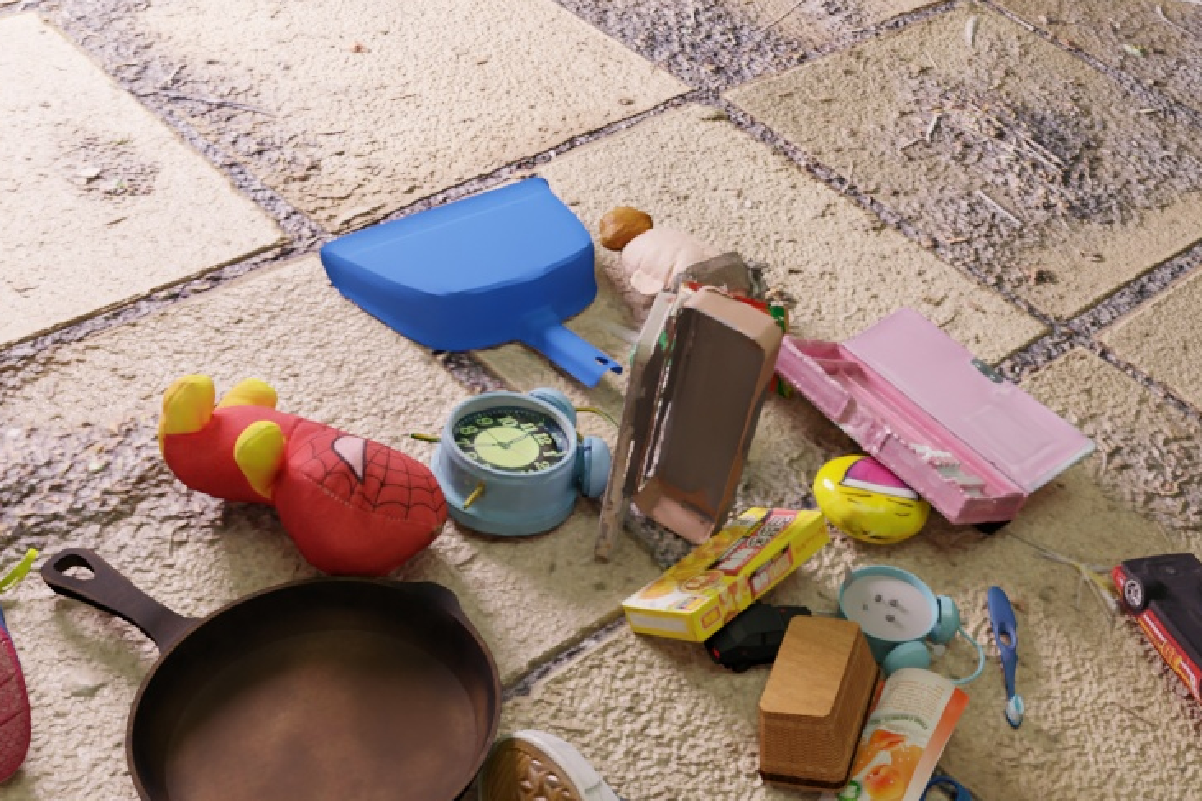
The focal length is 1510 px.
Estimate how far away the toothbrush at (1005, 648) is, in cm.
111.9
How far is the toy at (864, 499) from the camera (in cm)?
119.9
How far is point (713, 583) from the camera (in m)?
1.091
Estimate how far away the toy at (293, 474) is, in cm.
108.0
